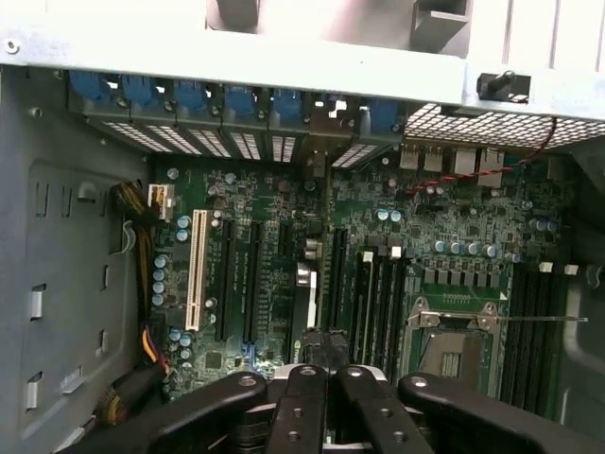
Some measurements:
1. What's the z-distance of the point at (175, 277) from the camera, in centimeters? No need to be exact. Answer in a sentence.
The distance from the camera to the point at (175, 277) is 27 cm.
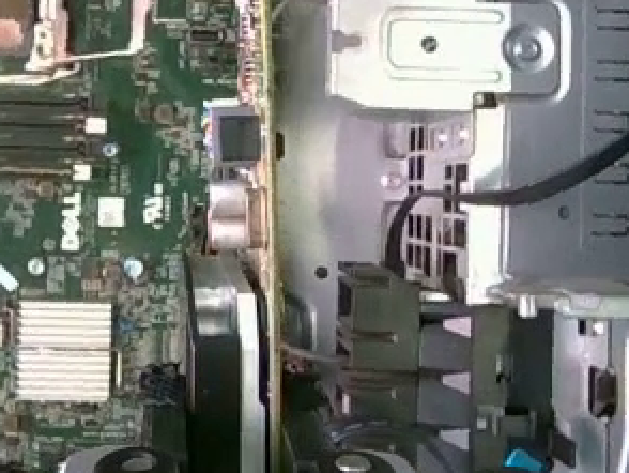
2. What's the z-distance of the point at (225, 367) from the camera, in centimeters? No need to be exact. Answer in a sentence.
The distance from the camera to the point at (225, 367) is 13 cm.
